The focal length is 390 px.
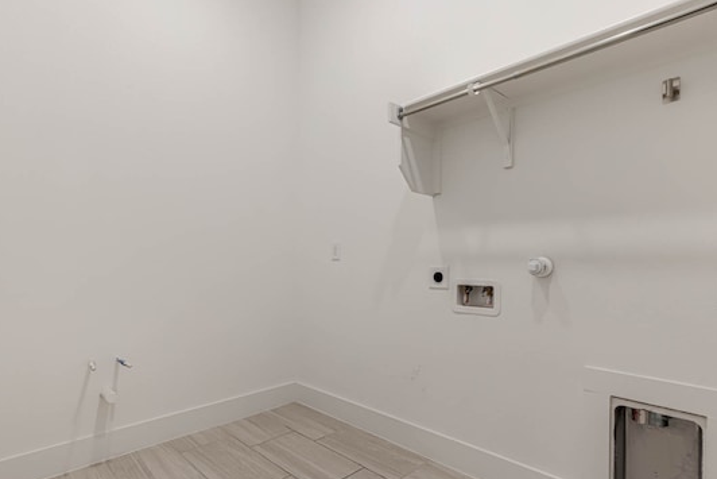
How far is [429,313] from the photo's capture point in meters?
1.99

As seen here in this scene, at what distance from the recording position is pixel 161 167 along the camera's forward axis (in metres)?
2.18

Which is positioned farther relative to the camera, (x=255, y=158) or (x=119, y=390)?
(x=255, y=158)

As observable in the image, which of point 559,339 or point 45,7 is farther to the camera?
point 45,7

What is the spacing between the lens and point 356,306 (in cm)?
239

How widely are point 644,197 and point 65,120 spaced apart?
2.49m

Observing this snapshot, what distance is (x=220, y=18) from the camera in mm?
2483

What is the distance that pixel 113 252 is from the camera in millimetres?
2005

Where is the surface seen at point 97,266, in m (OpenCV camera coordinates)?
(-1.30, 0.14, 1.95)

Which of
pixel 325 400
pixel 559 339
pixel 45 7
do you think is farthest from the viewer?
pixel 325 400

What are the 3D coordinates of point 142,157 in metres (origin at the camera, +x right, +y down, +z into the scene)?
(-1.16, -0.44, 2.12)

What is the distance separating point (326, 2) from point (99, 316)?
93.6 inches

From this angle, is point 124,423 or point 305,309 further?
point 305,309

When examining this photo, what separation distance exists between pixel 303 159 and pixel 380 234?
35.8 inches

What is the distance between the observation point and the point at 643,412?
1.39m

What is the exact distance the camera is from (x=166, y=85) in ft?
7.32

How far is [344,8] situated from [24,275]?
7.55ft

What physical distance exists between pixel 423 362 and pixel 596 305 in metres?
0.86

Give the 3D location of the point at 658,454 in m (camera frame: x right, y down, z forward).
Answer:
(1.08, 0.77, 1.39)

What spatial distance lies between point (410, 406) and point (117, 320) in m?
1.59

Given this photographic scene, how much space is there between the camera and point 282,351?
2704 millimetres

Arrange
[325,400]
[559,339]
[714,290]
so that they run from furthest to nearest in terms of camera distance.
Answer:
[325,400] → [559,339] → [714,290]

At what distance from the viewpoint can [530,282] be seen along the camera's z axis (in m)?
1.64
